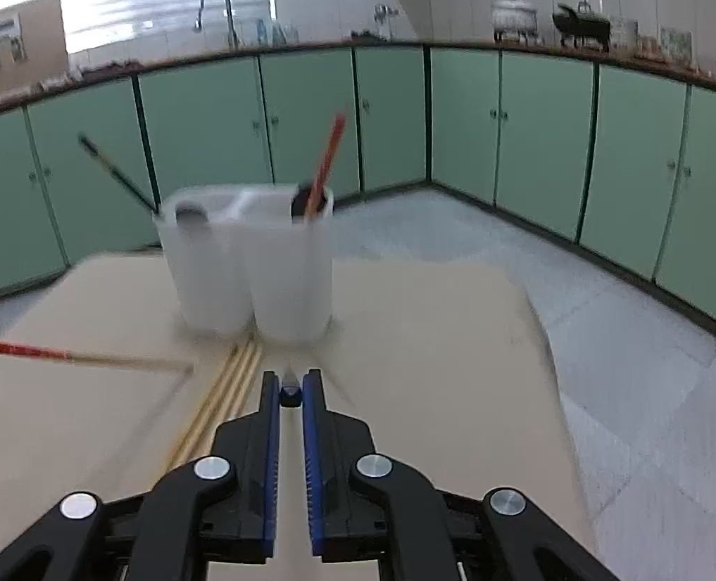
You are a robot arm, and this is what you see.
The surface at 445,367 is at a depth of 0.3 m.
The distance between the lens and the surface at 174,79 is 1.3 m.
The surface at 281,297 appears at a camera distance of 0.3 m.
The camera sees the surface at 545,104 at a depth of 1.4 m.
The camera depth at the surface at 215,164 is 1.6 m.
Between the surface at 360,541 and the surface at 491,101, the one closer to the camera is the surface at 360,541.
